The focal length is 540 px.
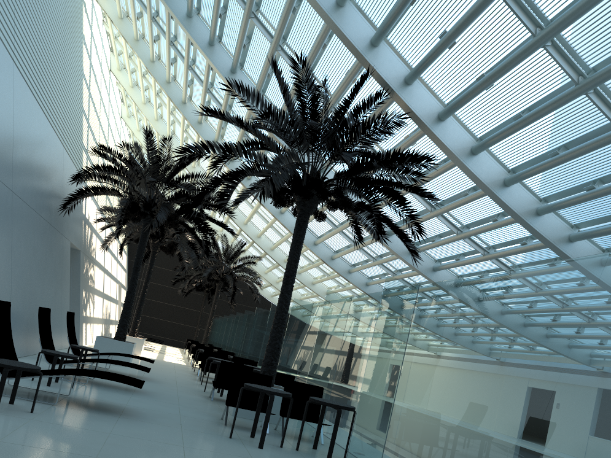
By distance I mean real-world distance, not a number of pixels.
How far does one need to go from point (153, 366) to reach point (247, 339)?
5076 mm

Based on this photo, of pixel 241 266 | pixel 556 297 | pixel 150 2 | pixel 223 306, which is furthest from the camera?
pixel 223 306

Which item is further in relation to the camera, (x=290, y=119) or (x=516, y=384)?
(x=290, y=119)

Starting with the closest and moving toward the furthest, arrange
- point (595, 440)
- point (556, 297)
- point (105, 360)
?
point (595, 440), point (556, 297), point (105, 360)

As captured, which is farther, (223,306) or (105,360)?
(223,306)

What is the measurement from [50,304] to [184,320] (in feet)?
84.6

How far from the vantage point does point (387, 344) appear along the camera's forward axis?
23.5 ft

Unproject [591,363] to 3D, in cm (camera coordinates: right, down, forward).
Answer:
(220, 103, 401)

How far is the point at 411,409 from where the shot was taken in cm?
649

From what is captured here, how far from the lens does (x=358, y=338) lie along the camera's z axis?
29.8 feet

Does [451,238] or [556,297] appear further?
[451,238]

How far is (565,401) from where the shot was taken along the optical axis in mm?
4112

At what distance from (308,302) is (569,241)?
5879 millimetres

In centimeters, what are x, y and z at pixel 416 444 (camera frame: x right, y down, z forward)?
(134, 257, 610)

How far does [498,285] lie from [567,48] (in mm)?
4809

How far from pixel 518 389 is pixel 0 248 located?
918 centimetres

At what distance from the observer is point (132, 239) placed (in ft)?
62.6

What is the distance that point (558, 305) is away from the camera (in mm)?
4591

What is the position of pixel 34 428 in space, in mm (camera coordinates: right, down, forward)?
(-2735, 1987, 5122)

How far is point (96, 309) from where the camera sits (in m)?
22.2

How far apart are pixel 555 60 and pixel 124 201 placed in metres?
10.5

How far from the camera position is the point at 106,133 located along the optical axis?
87.2ft

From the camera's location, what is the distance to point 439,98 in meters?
11.4
